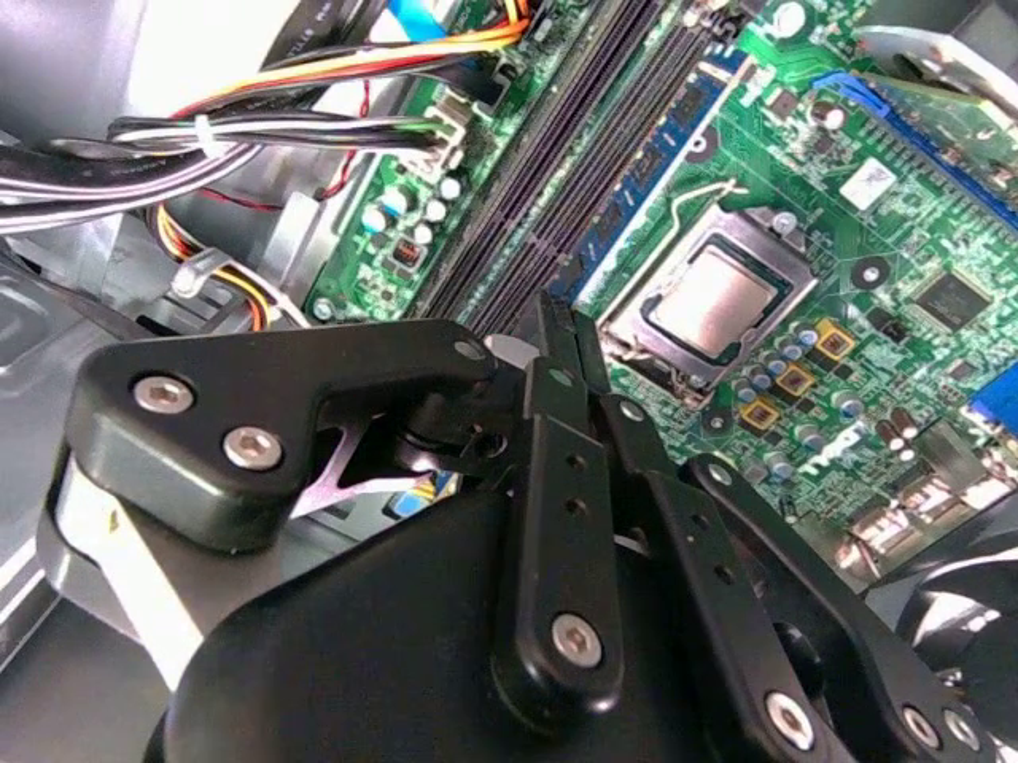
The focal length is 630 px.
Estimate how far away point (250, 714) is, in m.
0.052
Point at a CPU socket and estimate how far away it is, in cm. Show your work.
Position in the image: (719, 286)
Endpoints: (639, 370), (772, 229)
Apparent span = √((772 - 639)² + (370 - 229)²) = 194 px
Real span ≈ 6.7 cm
Distance = focal length × real span / apparent span = 630 × 6.7 / 194 = 21.8 cm
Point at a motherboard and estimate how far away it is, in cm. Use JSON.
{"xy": [769, 189], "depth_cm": 19.9}
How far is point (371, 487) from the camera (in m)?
0.111
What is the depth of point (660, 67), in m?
0.181
